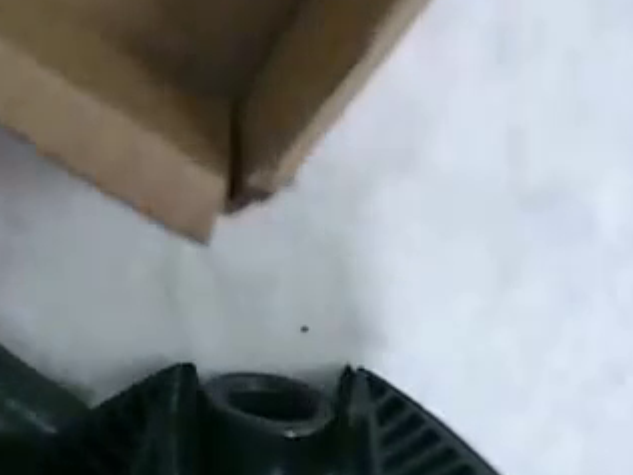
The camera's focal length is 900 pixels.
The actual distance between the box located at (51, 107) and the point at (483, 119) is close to 67 mm.
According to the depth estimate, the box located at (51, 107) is 69 mm from the camera.
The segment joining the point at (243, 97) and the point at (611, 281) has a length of 57 mm.
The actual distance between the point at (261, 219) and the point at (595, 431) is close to 58 mm.
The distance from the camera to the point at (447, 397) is 129 mm.
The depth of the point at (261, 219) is 120 mm.
